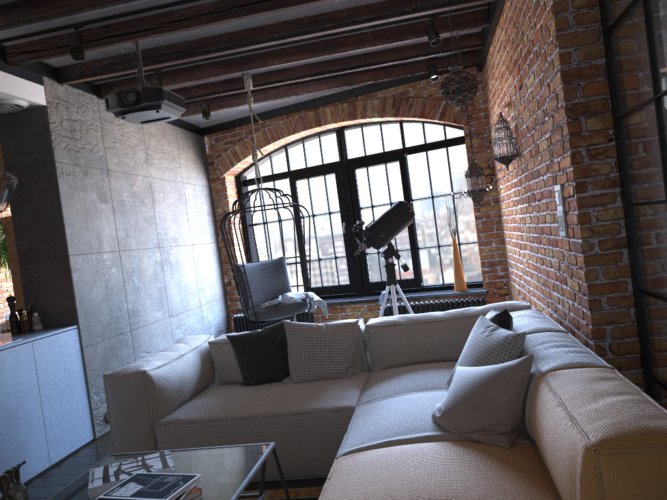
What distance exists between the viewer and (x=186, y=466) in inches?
89.2

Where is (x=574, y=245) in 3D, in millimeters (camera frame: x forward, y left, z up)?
(2712, -1133, 37)

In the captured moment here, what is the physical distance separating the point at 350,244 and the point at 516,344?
4.13 meters

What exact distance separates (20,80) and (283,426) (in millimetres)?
2877

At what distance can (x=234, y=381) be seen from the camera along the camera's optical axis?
147 inches

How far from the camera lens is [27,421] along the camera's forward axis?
3526mm

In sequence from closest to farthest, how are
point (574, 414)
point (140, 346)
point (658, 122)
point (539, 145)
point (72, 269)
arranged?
point (574, 414)
point (658, 122)
point (539, 145)
point (72, 269)
point (140, 346)

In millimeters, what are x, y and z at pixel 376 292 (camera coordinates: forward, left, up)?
(6359, -477, -428)

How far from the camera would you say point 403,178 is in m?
6.16

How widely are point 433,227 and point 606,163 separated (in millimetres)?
41585

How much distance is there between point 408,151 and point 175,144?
2.48 m

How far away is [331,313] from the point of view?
21.0 ft

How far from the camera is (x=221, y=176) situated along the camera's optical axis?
6887 millimetres

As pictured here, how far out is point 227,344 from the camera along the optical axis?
3786mm

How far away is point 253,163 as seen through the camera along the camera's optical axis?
6952 mm

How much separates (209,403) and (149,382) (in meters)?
0.36

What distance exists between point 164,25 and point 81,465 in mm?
2807

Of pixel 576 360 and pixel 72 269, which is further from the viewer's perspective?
pixel 72 269

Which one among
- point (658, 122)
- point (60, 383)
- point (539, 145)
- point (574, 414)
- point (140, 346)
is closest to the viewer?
point (574, 414)

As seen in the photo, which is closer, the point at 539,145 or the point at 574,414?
the point at 574,414

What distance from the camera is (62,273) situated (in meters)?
4.13

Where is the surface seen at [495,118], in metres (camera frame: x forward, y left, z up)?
(4.92, -1.38, 1.15)
